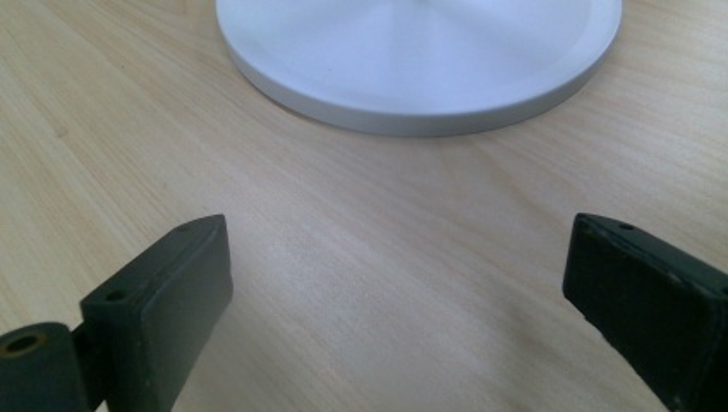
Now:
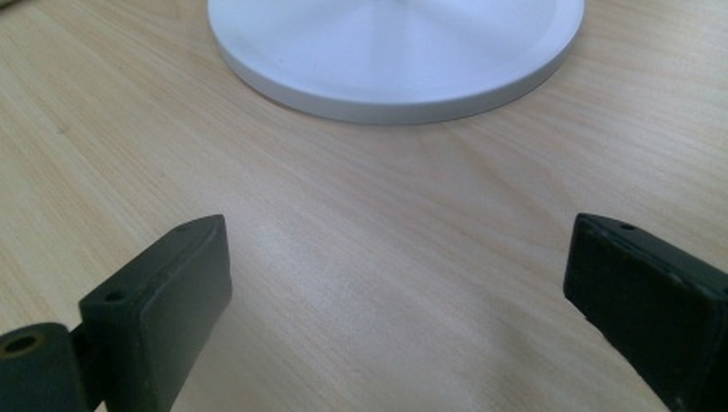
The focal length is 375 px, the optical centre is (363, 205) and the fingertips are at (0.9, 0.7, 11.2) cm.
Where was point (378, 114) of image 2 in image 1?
[396, 124]
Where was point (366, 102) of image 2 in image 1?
[384, 112]
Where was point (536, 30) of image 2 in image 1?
[570, 35]
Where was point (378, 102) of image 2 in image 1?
[397, 112]
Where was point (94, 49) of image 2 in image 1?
[96, 45]
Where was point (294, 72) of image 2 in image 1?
[306, 77]
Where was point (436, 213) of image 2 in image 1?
[457, 236]
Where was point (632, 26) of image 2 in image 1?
[672, 31]
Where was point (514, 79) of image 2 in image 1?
[544, 91]
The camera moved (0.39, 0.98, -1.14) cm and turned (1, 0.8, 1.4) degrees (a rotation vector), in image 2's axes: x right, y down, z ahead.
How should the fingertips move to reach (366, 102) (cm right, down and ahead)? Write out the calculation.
Same point in image 1: (384, 112)
Lens distortion: small
With the camera's turn undone = (384, 112) rotated by (-1, -0.8, -1.4) degrees = (376, 119)
Disparity in y = 119 - 102 = 17 px
Pixels from centre = 119 - 205 = -86 px
Depth = (focal length · move down - pixels from centre · move ahead) / disparity = (375 · 0.98 - (-86) · (-1.14)) / 17 = (367.5 - 98.04) / 17 = 269.46 / 17 = 15.9 cm
Right of the camera = (x - centre x) · depth / focal length = (366 - 363) · 15.9 / 375 = 0.1 cm
Down from the camera = (y - centre y) · depth / focal length = (102 - 205) · 15.9 / 375 = -4.4 cm
Offset = (right, down, depth) - fingertips = (0.1, -4.4, 15.9) - (0.9, 0.7, 11.2) = (-0.8, -5.1, 4.7) cm
Between the fingers? no
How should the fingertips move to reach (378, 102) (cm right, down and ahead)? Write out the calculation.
Same point in image 1: (397, 112)
Lens distortion: small
With the camera's turn undone = (397, 112) rotated by (-1, -0.8, -1.4) degrees = (389, 118)
Disparity in y = 118 - 102 = 16 px
Pixels from centre = 118 - 205 = -87 px
Depth = (focal length · move down - pixels from centre · move ahead) / disparity = (375 · 0.98 - (-87) · (-1.14)) / 16 = (367.5 - 99.18) / 16 = 268.32 / 16 = 16.8 cm
Right of the camera = (x - centre x) · depth / focal length = (378 - 363) · 16.8 / 375 = 0.7 cm
Down from the camera = (y - centre y) · depth / focal length = (102 - 205) · 16.8 / 375 = -4.6 cm
Offset = (right, down, depth) - fingertips = (0.7, -4.6, 16.8) - (0.9, 0.7, 11.2) = (-0.2, -5.3, 5.6) cm
Between the fingers? no
